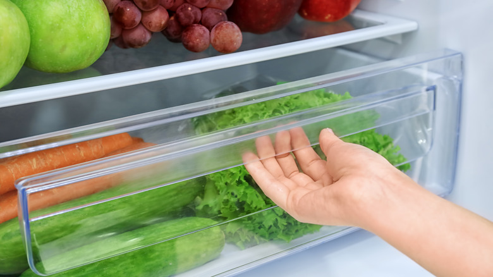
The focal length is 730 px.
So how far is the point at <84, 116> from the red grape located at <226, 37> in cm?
13.2 centimetres
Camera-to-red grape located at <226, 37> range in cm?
53.3 centimetres
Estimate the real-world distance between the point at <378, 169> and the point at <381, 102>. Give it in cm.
8.8 centimetres
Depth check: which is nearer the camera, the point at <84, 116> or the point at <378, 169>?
the point at <378, 169>
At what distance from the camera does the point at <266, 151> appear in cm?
49.8 centimetres
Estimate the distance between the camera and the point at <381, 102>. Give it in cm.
53.6 centimetres
